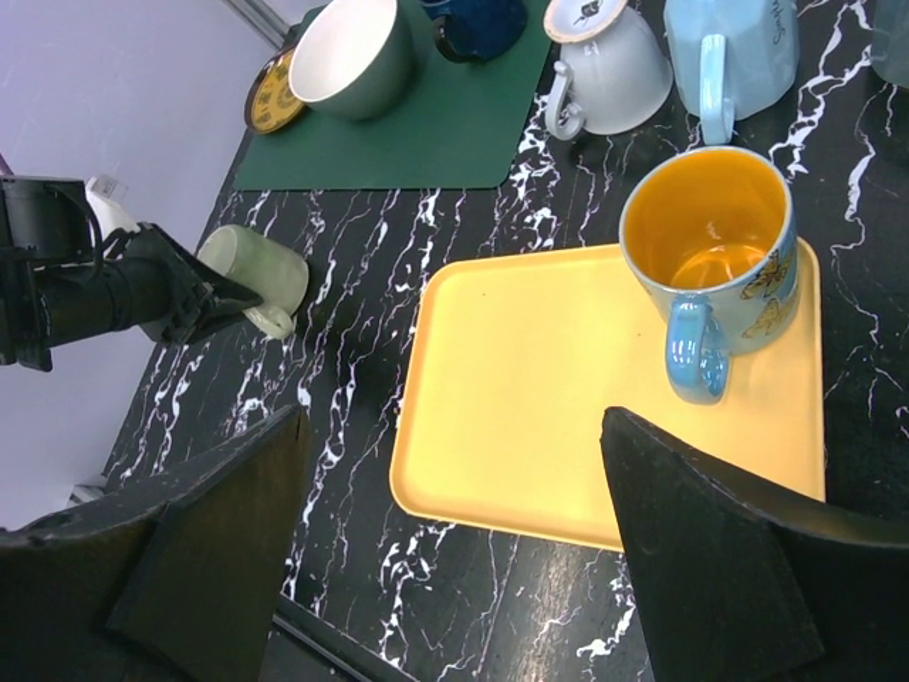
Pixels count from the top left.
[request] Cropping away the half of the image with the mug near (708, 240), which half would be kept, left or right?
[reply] left
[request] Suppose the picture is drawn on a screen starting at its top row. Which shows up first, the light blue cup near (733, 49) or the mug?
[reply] the light blue cup
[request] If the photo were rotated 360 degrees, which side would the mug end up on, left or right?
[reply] right
